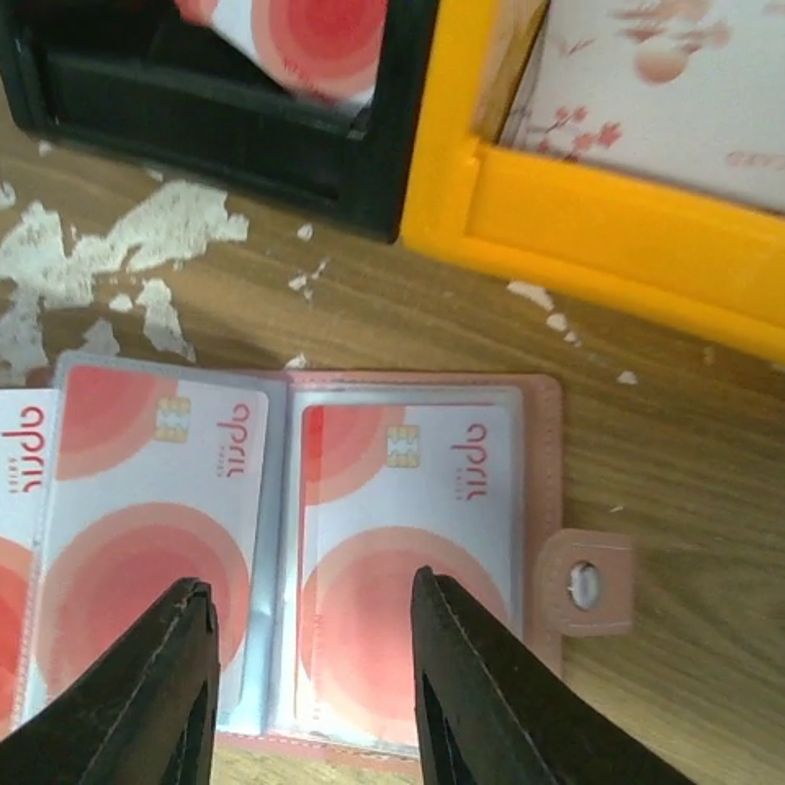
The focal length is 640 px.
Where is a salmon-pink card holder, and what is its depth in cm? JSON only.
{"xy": [372, 478], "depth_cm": 17.1}
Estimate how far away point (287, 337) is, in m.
0.191
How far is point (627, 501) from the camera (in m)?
0.164
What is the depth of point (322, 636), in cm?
16.6
